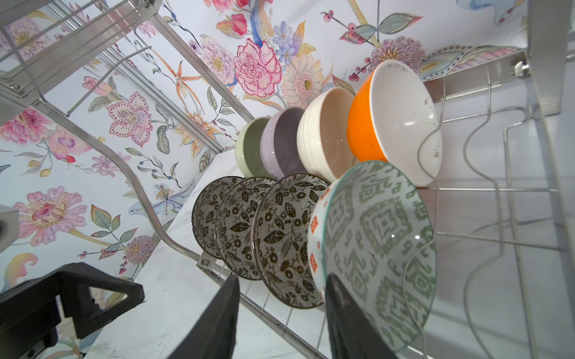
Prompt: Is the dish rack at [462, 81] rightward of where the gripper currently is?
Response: Yes.

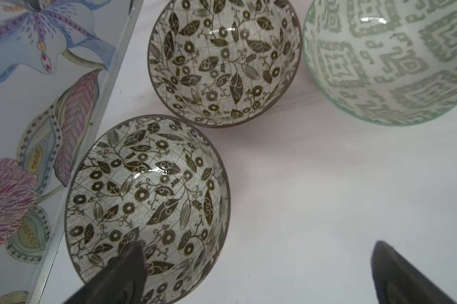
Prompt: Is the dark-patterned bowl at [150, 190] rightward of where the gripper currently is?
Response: No.

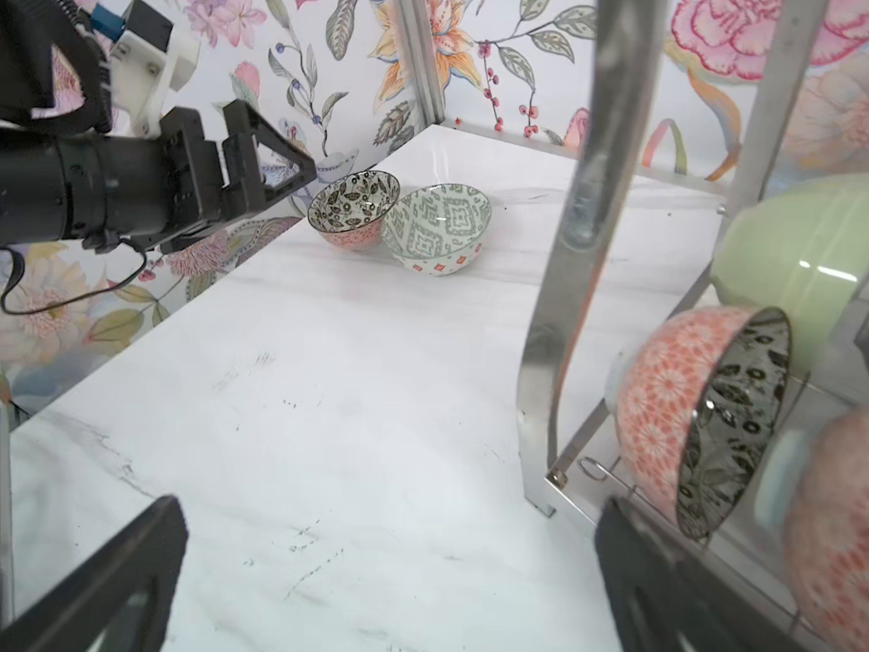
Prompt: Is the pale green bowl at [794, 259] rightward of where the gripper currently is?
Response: Yes.

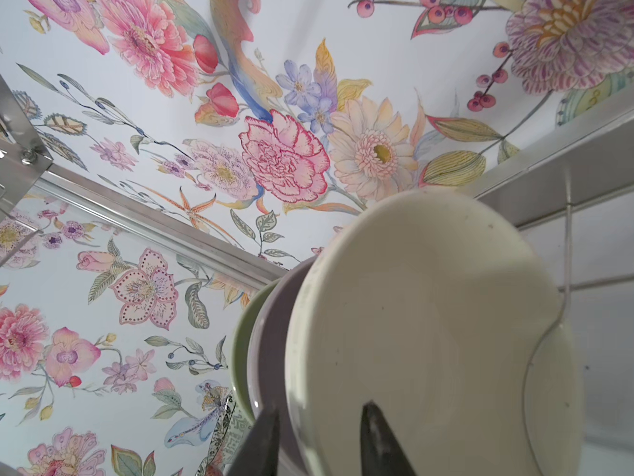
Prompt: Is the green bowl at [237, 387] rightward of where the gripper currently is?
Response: No.

